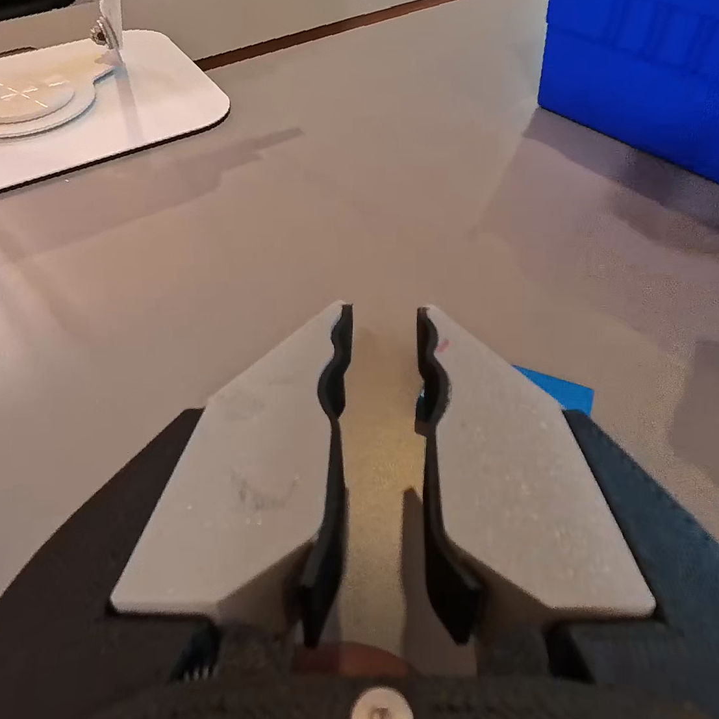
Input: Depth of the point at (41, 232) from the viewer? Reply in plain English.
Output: Seen from the camera, the point at (41, 232) lies at a depth of 11.0 in.
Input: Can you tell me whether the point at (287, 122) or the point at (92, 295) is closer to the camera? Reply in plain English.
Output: Comparing how far the point at (287, 122) and the point at (92, 295) are from the camera, the nearer is the point at (92, 295).
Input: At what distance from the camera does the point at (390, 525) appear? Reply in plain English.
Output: The estimated depth of the point at (390, 525) from the camera is 7.0 in.
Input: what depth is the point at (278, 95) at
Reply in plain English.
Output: The depth of the point at (278, 95) is 14.3 in.
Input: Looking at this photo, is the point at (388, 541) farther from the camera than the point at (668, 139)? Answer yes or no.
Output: No.
